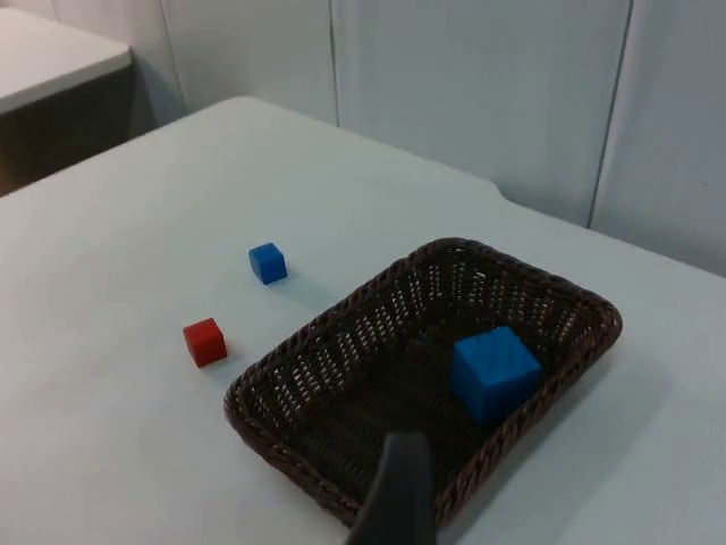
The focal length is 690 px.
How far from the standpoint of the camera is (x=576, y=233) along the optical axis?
2.554 ft

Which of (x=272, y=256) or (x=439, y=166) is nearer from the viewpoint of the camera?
(x=272, y=256)

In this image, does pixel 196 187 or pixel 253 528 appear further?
pixel 196 187

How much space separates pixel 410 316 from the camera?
642 millimetres

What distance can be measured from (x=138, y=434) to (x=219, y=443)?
0.070 metres

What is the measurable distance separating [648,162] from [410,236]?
0.852 ft

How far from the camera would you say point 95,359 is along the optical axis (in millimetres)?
651

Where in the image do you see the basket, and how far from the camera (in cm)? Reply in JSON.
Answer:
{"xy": [339, 341], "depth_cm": 57.9}

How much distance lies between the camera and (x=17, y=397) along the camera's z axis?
61.5 cm

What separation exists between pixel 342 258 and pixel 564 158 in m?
0.277

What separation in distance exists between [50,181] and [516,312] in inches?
25.90

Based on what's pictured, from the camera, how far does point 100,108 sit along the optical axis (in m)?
1.471

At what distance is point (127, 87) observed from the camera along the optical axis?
137.5 centimetres

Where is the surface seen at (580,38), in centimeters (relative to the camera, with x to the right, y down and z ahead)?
(21.9, -25.5, 70.0)

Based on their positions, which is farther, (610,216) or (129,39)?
(129,39)

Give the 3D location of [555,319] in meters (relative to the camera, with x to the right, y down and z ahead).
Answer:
(0.167, 0.024, 0.601)

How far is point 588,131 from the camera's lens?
749 mm

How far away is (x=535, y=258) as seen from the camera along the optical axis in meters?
0.745
